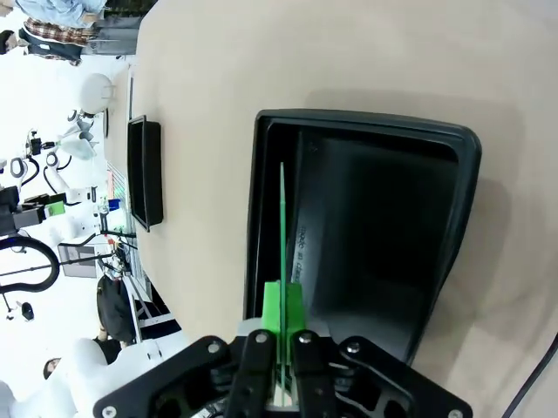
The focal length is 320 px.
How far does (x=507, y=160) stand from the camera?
0.347 feet

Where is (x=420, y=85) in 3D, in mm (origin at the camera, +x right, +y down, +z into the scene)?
(70, -65, 134)

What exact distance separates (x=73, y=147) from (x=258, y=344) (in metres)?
1.77

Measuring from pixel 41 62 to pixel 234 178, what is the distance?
3.17m

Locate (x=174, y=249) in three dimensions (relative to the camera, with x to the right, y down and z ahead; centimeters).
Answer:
(-16.2, 5.1, 46.8)

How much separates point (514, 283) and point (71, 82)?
336.3 centimetres

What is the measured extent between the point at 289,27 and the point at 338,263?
6.76 inches

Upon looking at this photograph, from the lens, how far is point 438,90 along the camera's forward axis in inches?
4.99

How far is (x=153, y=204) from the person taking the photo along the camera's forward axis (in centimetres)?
47.7

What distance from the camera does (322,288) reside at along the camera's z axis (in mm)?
209

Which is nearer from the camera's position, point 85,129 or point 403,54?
point 403,54

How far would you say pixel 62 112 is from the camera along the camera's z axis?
2.38 meters

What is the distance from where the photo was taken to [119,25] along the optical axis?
182.5 cm

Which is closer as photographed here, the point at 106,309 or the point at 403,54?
the point at 403,54

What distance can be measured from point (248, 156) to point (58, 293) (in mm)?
3075

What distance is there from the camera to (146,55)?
0.52 meters

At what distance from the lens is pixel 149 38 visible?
0.50m

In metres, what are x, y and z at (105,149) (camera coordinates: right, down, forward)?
(-1.358, -0.528, 2.144)

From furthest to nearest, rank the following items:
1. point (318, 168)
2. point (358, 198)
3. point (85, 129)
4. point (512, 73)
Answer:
1. point (85, 129)
2. point (318, 168)
3. point (358, 198)
4. point (512, 73)

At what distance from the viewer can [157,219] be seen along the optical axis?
486 mm

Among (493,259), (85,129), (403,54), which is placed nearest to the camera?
(493,259)

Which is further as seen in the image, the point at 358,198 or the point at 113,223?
the point at 113,223

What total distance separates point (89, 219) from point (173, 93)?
1.45 m
